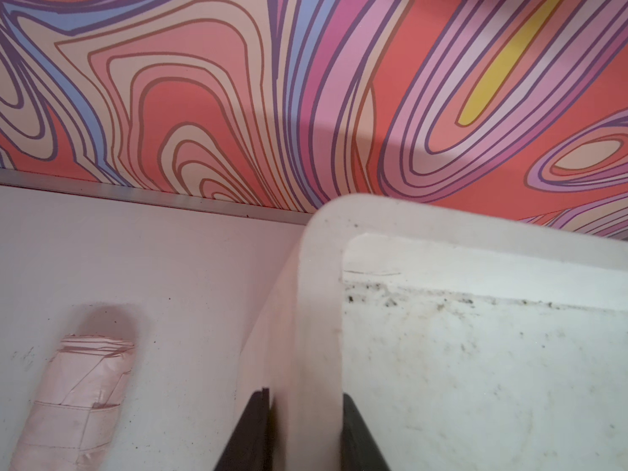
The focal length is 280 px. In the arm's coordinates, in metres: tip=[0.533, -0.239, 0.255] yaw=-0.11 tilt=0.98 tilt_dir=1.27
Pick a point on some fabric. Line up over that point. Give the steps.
Fabric: pixel (65, 440)
Where the gripper would land: (299, 409)
Offset right in the picture ≈ -0.139 m
Offset up in the picture ≈ -0.021 m
Picture right, in the arm's axes = (cos(yaw), sin(yaw)) = (cos(-0.11), sin(-0.11)) = (0.994, -0.110)
Picture up, in the arm's axes = (-sin(yaw), cos(yaw)) = (0.110, 0.994)
Move = offset right · picture right + offset up · picture up = -0.139 · (0.994, -0.110) + (-0.021) · (0.110, 0.994) = (-0.140, -0.006) m
Goal = tip + move = (0.533, -0.239) + (-0.140, -0.006) = (0.393, -0.245) m
Length of the move = √((-0.140)² + (-0.006)²) = 0.140 m
Already lined up (within 0.02 m)? 0.140 ≥ 0.02, so no
